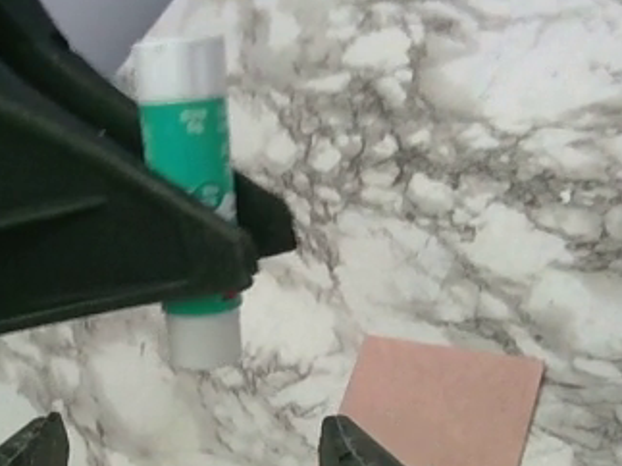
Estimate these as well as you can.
How distant is the green glue stick from the gripper fingertips? (in centimeters)
About 7.5 cm straight-line.
